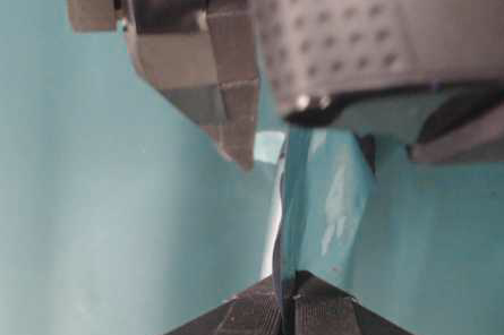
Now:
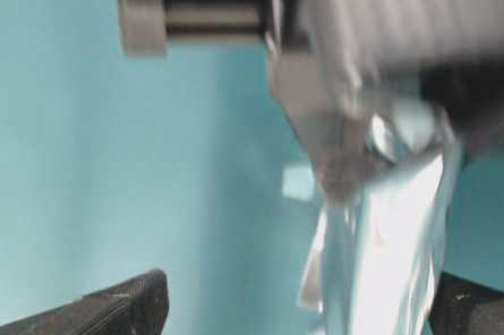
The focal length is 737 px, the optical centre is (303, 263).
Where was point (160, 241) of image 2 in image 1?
[133, 207]
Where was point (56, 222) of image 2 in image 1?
[27, 185]
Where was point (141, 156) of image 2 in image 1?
[113, 121]
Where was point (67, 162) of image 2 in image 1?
[38, 125]
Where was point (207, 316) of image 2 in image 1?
[181, 283]
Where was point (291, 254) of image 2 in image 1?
[265, 223]
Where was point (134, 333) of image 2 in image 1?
on the gripper
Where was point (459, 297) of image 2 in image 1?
on the gripper
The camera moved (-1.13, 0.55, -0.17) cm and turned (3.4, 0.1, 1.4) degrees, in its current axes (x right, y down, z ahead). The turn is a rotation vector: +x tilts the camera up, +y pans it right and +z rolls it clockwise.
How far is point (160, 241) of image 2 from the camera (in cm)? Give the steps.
In image 1: (133, 207)
Lens distortion: small
With the camera's turn undone = (133, 207) rotated by (-3.4, -0.1, -1.4) degrees = (131, 255)
Disparity in x = 131 - 160 = -29 px
Pixels from centre = 131 - 303 = -172 px
Depth = (focal length · move right - pixels from centre · move ahead) / disparity = (737 · (-1.13) - (-172) · (-0.17)) / (-29) = (-832.81 - 29.24) / (-29) = -862.05 / (-29) = 29.7 cm
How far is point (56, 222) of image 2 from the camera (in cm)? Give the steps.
In image 1: (27, 185)
Lens distortion: small
With the camera's turn undone = (27, 185) rotated by (-3.4, -0.1, -1.4) degrees = (25, 236)
Disparity in x = 25 - 56 = -31 px
Pixels from centre = 25 - 303 = -278 px
Depth = (focal length · move right - pixels from centre · move ahead) / disparity = (737 · (-1.13) - (-278) · (-0.17)) / (-31) = (-832.81 - 47.26) / (-31) = -880.07 / (-31) = 28.4 cm
